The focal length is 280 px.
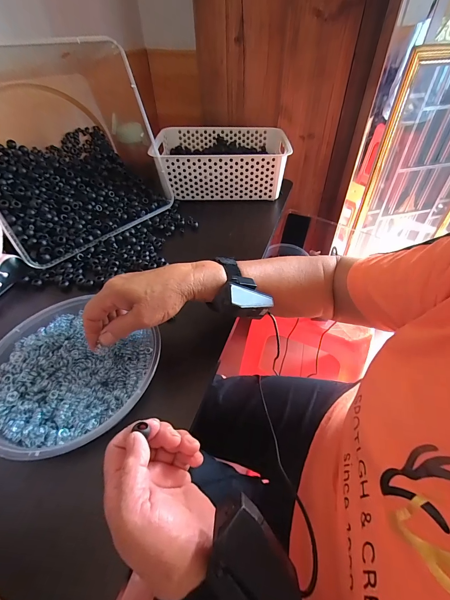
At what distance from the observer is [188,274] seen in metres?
0.313

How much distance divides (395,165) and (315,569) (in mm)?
847

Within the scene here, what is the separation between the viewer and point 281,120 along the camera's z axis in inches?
27.19

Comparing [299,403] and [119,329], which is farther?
[299,403]

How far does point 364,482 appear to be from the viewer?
0.753 ft

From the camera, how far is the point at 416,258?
26.0 centimetres

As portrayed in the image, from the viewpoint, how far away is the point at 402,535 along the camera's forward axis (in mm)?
189

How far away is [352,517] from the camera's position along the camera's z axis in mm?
230

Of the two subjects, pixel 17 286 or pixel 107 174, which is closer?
pixel 17 286

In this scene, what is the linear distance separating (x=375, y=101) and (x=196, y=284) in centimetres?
63.3

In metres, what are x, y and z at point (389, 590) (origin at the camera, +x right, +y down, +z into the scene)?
(0.097, 0.166, 0.185)

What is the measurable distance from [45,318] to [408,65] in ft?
2.686

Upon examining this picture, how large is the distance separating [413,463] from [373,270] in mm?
178

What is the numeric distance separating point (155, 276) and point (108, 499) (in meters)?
0.189

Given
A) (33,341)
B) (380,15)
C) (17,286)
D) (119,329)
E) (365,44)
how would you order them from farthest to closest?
(365,44) > (380,15) > (17,286) > (33,341) > (119,329)

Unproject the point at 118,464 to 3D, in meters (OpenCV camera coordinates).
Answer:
(-0.088, 0.132, 0.255)

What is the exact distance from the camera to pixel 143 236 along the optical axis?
534 millimetres

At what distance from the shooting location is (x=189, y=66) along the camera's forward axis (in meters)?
0.683

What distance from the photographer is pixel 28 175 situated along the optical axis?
19.24 inches

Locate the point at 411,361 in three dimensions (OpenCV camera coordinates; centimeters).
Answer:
(15.6, 4.8, 23.7)

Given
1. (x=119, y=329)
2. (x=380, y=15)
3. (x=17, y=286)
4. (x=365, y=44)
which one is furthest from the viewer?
(x=365, y=44)

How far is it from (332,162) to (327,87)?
0.215 m

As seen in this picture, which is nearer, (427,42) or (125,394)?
(125,394)
